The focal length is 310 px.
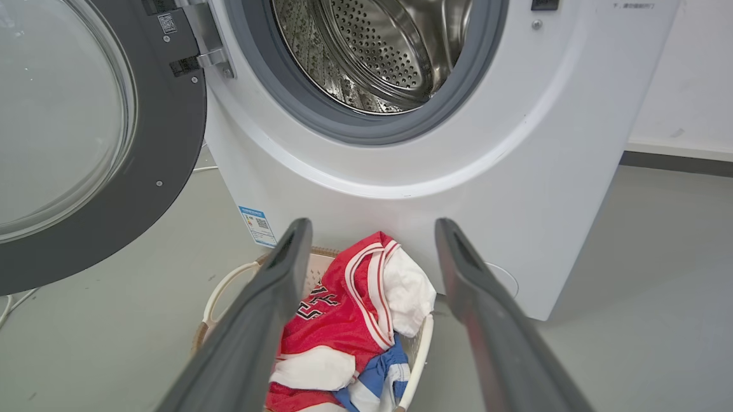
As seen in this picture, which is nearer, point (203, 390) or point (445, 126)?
point (203, 390)

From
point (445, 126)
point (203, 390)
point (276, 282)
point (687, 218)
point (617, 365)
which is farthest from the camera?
point (687, 218)

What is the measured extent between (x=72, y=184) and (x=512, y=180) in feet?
1.796

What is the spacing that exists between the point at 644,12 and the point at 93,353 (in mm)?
949

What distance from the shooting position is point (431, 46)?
2.247 ft

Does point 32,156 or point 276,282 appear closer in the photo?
point 276,282

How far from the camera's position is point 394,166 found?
0.454 meters

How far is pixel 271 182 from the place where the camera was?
0.564 meters

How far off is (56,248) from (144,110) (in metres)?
0.225

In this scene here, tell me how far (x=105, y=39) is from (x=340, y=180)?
1.102 feet

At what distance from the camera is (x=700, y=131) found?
2.391 feet

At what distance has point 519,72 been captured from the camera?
31.9 centimetres

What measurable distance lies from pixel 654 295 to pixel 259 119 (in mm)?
758

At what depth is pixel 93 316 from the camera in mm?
670

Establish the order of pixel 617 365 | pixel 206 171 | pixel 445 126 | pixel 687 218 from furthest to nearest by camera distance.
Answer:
pixel 206 171, pixel 687 218, pixel 617 365, pixel 445 126

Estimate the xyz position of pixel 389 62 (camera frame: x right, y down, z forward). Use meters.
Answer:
(0.053, -0.339, 0.742)

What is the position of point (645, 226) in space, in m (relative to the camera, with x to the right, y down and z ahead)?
(0.617, 0.044, 0.674)

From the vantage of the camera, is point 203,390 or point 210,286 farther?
point 210,286

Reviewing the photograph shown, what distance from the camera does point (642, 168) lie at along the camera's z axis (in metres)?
0.830

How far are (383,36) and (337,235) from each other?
1.539 ft

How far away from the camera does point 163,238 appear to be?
85.1cm

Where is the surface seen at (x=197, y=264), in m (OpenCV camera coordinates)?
(-0.410, 0.140, 0.757)

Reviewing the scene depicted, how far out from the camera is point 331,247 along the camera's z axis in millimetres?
614
